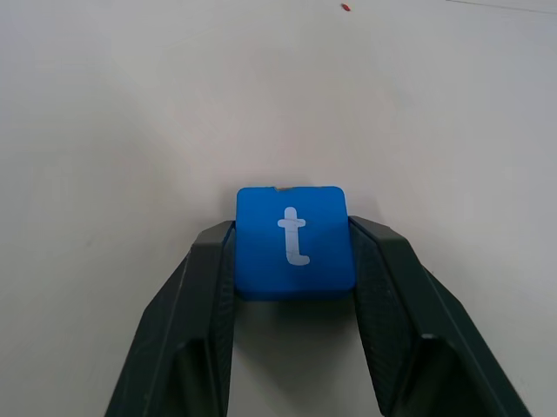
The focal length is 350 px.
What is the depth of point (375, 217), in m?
0.111
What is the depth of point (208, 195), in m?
0.113
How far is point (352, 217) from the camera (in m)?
0.095
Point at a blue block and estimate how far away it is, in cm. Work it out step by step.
Location: (292, 232)
Endpoints: (295, 188), (295, 298)
Size in pixels = 298 − 188 = 110 px
True size ≈ 3.0 cm
Depth = focal length × true size ÷ size in pixels = 350 × 3.0 ÷ 110 = 9.5 cm
